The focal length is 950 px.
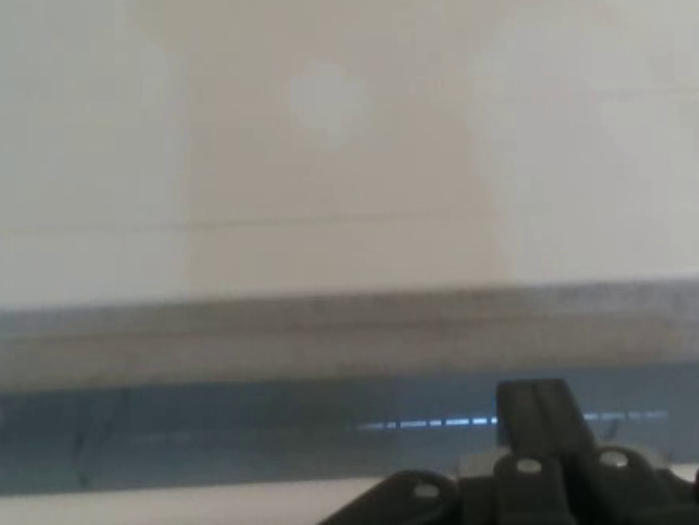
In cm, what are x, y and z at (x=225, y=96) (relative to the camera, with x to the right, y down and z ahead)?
(-3.3, -4.4, 25.5)

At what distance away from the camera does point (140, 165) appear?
0.245 metres

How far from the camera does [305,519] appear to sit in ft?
0.706

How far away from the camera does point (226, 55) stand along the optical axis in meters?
0.261

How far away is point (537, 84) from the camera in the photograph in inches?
9.95

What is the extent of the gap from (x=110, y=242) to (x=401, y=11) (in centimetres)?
10.3

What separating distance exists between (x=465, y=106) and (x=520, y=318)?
0.059 m

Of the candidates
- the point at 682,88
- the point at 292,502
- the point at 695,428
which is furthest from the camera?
the point at 695,428

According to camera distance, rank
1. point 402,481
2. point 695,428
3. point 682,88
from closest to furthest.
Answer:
point 402,481, point 682,88, point 695,428

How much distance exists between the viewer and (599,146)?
0.797 ft

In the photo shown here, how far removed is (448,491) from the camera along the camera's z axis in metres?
0.133

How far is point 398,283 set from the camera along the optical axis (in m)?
0.227

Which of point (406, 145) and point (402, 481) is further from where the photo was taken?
point (406, 145)

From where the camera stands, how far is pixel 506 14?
0.264m

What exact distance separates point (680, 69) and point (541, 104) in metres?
0.039

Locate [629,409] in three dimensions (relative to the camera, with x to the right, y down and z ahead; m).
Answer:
(0.149, 0.078, 0.503)

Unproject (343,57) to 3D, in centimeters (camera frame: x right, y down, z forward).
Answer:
(-0.2, -5.6, 25.9)

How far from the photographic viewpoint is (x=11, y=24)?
26.8 centimetres

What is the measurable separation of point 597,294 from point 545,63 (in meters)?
0.068

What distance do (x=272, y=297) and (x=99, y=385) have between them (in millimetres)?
63

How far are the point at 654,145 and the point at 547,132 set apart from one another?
2.7 cm

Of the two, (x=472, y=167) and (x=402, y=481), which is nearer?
(x=402, y=481)

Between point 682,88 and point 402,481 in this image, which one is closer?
point 402,481
